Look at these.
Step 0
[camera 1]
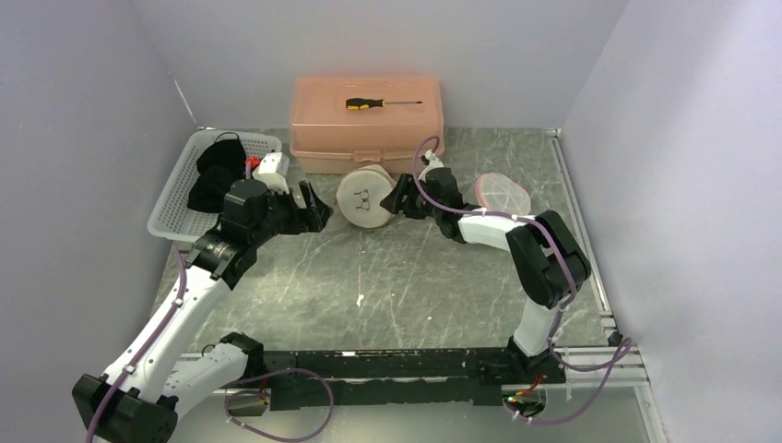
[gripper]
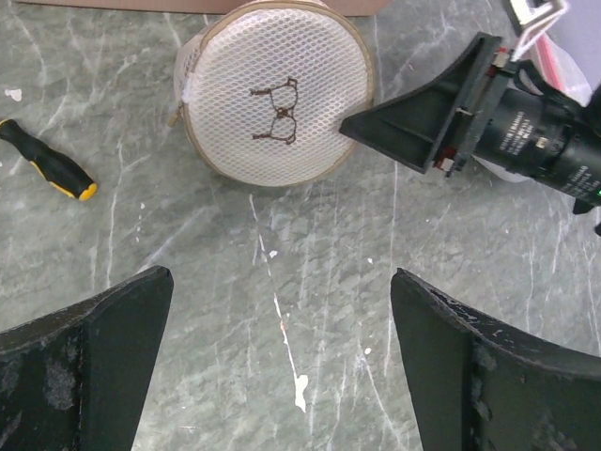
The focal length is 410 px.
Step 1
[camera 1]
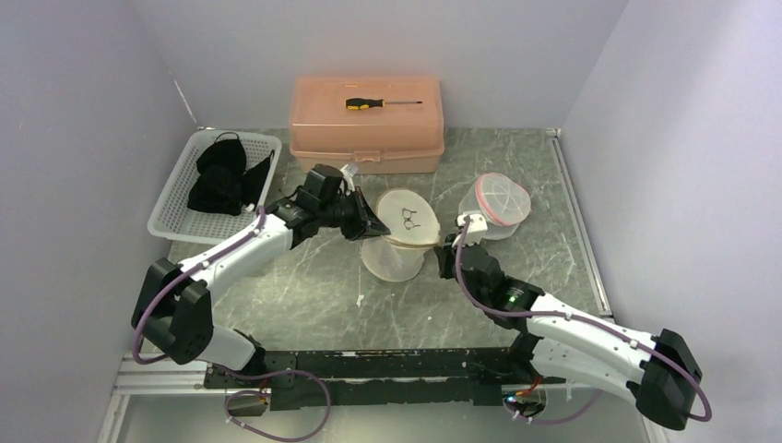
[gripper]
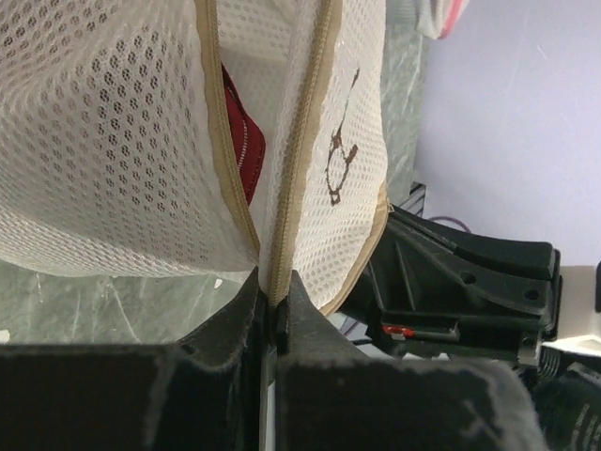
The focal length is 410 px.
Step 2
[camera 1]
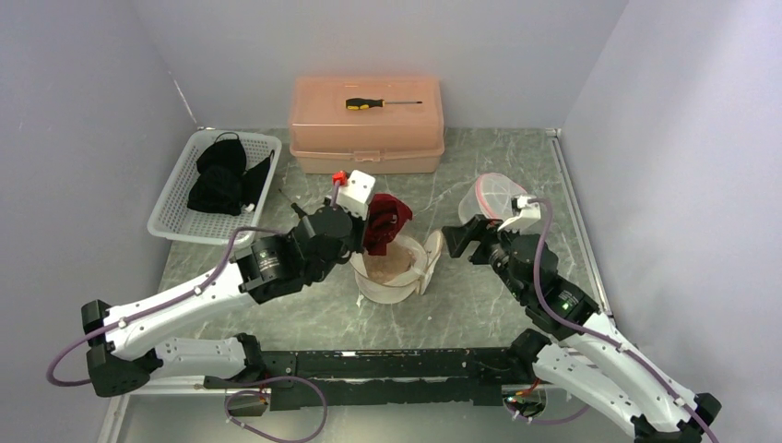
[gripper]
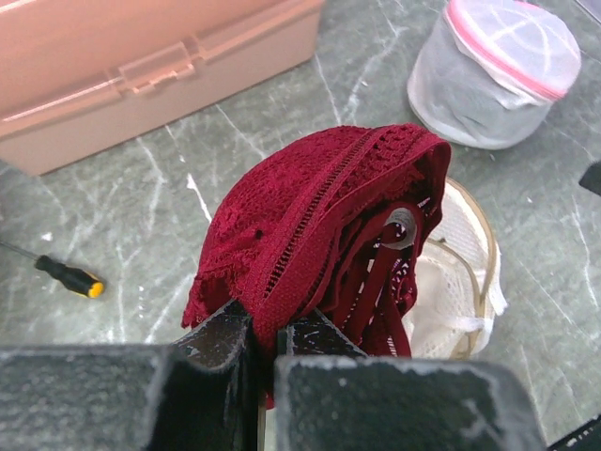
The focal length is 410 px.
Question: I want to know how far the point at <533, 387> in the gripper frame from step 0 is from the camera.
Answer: The point at <533, 387> in the gripper frame from step 0 sits about 6.0 centimeters away.

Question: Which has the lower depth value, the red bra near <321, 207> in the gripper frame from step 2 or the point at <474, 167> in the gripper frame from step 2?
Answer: The red bra near <321, 207> in the gripper frame from step 2.

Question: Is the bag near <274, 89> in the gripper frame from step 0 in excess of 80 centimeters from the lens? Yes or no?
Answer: no

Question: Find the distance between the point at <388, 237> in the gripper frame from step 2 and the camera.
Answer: I'd estimate 13.2 centimeters.

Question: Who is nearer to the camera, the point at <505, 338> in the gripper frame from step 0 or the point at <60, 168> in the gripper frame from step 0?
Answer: The point at <505, 338> in the gripper frame from step 0, by the look of it.

